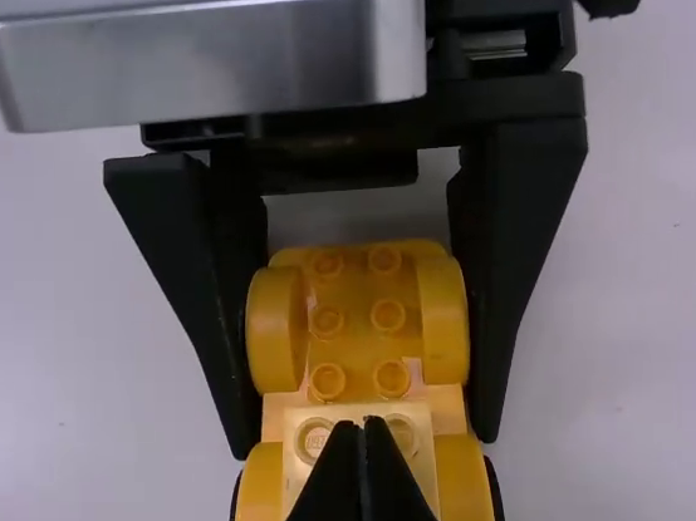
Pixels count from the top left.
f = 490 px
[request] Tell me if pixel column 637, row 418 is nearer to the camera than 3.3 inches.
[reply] no
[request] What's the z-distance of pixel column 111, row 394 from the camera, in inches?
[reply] 5.9 inches
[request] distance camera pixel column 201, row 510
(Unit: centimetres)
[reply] 13.2 centimetres
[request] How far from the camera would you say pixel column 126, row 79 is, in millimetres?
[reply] 61 millimetres
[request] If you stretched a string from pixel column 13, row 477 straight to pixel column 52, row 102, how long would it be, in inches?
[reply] 5.0 inches
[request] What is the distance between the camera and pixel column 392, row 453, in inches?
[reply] 3.0 inches
